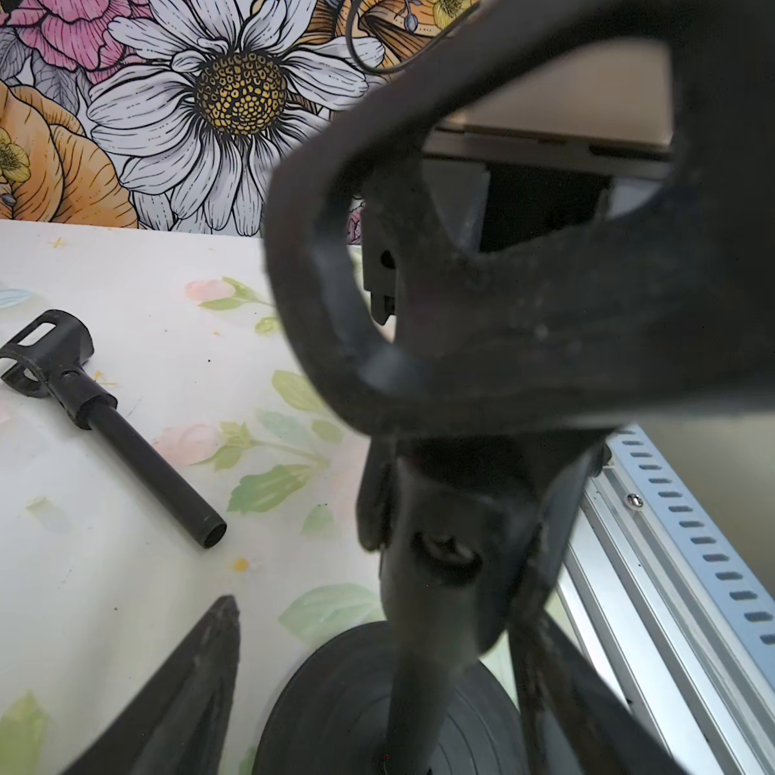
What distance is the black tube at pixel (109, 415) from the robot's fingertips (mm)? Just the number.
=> 241
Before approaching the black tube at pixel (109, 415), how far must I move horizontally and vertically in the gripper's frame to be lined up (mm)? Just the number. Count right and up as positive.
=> -166, -54
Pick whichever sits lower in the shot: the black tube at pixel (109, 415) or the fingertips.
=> the fingertips
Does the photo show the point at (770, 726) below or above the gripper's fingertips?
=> below
